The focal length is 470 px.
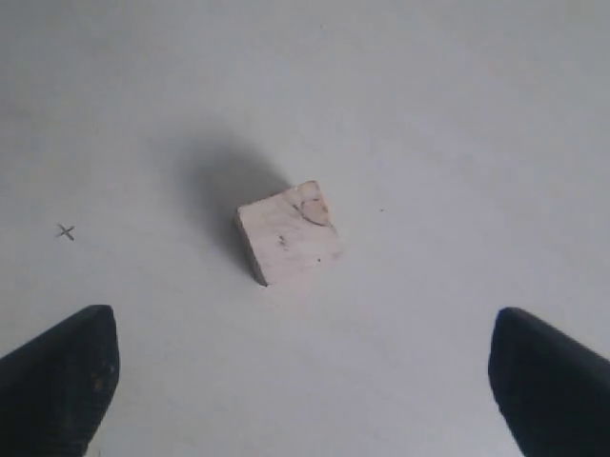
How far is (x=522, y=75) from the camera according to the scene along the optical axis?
0.994 feet

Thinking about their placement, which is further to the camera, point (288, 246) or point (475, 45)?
point (475, 45)

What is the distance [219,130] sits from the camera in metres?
0.255

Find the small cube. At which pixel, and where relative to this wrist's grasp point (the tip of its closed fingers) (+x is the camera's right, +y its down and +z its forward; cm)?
(288,233), offset (-0.6, -2.1, 9.4)

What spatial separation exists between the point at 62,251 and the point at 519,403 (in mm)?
208

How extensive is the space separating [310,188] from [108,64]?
129 millimetres

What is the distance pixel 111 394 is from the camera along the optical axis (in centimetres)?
11.7

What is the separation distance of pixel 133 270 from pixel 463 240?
0.183m

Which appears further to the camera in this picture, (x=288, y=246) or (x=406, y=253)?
(x=406, y=253)

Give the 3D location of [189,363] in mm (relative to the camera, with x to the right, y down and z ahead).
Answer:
(-57, 76, 234)

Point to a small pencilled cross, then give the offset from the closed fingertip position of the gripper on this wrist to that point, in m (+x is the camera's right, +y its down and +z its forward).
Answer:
(66,231), offset (-0.116, -0.021, 0.112)

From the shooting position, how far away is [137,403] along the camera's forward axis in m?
0.227

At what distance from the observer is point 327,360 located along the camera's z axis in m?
0.250

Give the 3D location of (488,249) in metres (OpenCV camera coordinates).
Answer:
(0.109, 0.024, 0.279)

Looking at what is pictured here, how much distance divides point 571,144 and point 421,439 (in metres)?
0.202

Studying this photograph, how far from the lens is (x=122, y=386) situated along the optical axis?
0.227 m

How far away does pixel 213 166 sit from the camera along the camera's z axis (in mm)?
252

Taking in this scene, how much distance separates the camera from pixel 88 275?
0.231 meters
